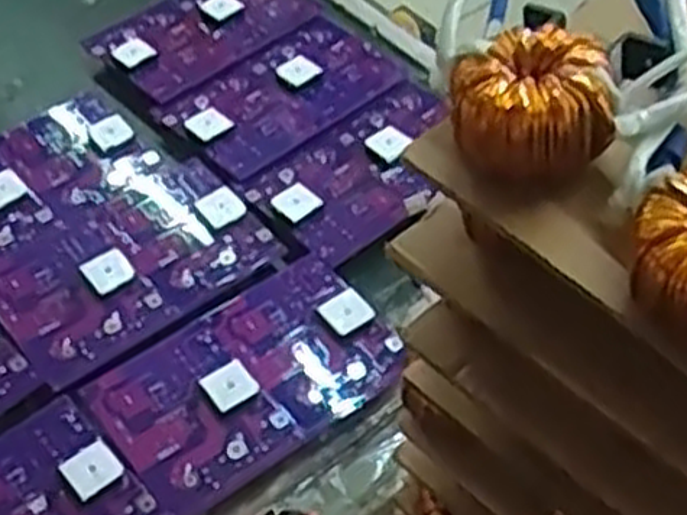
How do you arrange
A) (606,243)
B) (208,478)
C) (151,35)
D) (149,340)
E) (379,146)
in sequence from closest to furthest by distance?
(606,243)
(208,478)
(149,340)
(379,146)
(151,35)

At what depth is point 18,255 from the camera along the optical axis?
79.7cm

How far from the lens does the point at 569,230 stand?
38.8 centimetres

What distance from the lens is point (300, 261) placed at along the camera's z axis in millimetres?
778

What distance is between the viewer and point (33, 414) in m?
0.70

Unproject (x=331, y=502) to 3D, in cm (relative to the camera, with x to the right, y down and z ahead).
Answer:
(-0.8, 16.3, 68.3)

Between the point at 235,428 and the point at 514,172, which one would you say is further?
the point at 235,428

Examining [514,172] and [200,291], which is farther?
[200,291]

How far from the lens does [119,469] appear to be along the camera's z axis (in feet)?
2.17

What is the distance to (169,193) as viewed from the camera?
0.84 metres

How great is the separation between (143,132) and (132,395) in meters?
0.27

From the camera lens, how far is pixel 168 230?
807 millimetres

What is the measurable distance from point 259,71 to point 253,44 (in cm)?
3.6

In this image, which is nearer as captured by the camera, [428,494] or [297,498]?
[428,494]

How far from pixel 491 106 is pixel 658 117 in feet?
0.21

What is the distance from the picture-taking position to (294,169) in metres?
0.85

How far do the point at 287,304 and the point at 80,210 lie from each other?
19.7 centimetres

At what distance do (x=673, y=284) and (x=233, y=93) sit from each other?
2.091 ft

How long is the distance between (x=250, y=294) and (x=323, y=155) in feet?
0.51

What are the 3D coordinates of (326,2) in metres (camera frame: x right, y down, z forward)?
(-0.017, -0.250, 1.020)

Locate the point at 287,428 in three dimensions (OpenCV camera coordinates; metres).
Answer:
(-0.038, 0.114, 0.690)

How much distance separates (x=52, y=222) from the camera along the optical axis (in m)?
0.82

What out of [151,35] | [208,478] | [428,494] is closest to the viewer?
[428,494]
